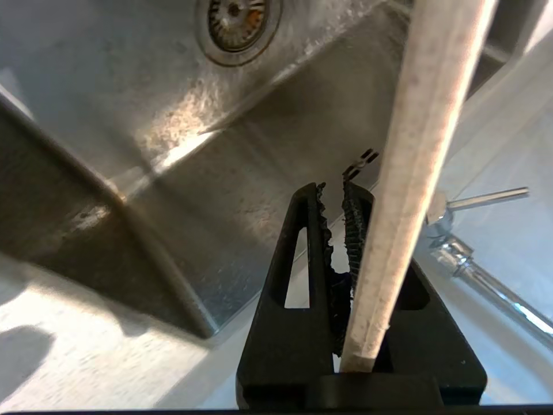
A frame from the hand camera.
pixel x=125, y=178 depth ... 44 centimetres.
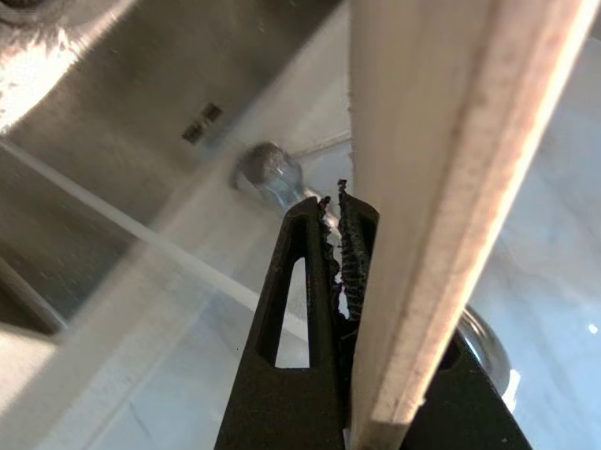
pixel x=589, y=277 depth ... 57 centimetres.
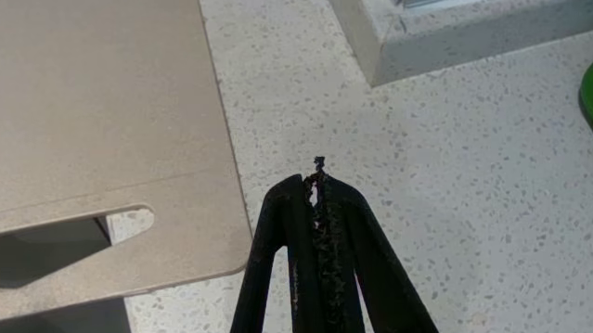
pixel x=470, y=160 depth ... 34 centimetres.
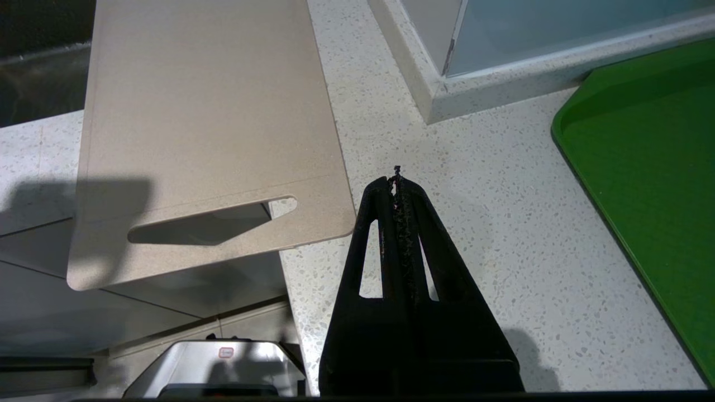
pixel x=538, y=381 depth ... 25 centimetres.
